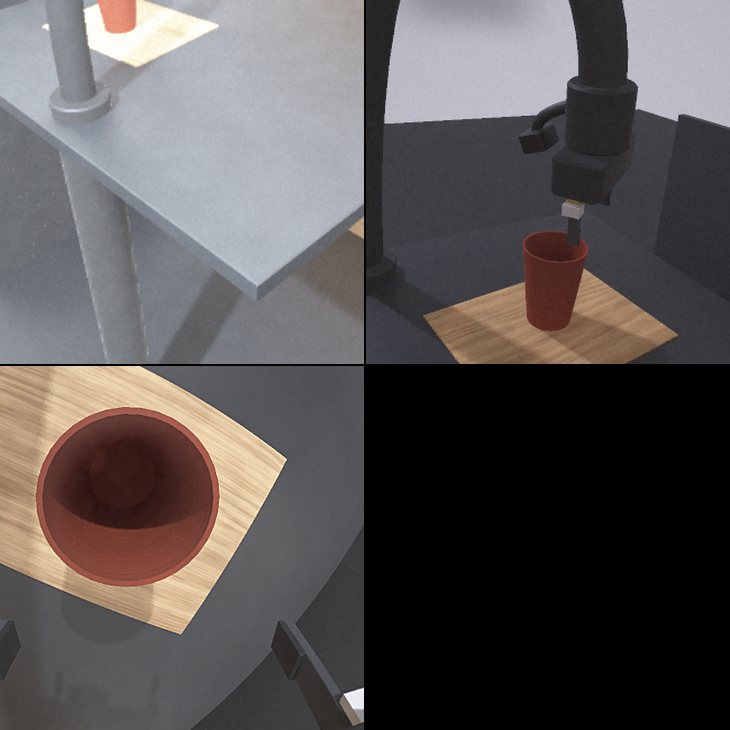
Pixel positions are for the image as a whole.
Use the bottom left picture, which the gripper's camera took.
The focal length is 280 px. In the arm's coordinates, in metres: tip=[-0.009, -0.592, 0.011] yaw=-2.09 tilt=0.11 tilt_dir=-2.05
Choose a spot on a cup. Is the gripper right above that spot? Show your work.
Cup: pixel (127, 497)
Where the gripper would land: (136, 584)
Error right in the image ≈ 0.001 m
Error up in the image ≈ 0.022 m
Image right, in the arm's axes = (cos(yaw), sin(yaw)) = (cos(-2.09), sin(-2.09)) = (-0.496, -0.868)
Image up, in the arm's axes = (-sin(yaw), cos(yaw)) = (0.868, -0.496)
Move = error right * image right + error up * image up = 0.001 * (-0.496, -0.868) + 0.022 * (0.868, -0.496) = (0.019, -0.012) m
Target = tip + move = (-0.009, -0.592) + (0.019, -0.012) = (0.010, -0.604) m
Length of the move = sqrt(0.019^2 + (-0.012)^2) = 0.022 m
Lined up (within 0.02 m)? 0.022 >= 0.02, so no
